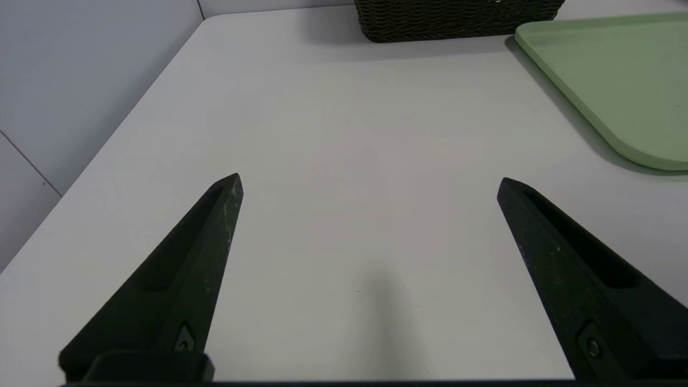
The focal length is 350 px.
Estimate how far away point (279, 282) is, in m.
0.201
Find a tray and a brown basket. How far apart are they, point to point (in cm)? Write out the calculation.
Tray: at (613, 59), depth ≈ 35.9 cm
Brown basket: at (395, 20), depth ≈ 40.7 cm
Gap in the image plane ≈ 23.0 cm
Depth gap = 40.7 − 35.9 = 4.8 cm
Distance = √(gap in the image plane² + depth gap²) = √(23.0² + 4.8²) = 23.5 cm
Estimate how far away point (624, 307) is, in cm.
7.0
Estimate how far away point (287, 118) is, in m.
0.327
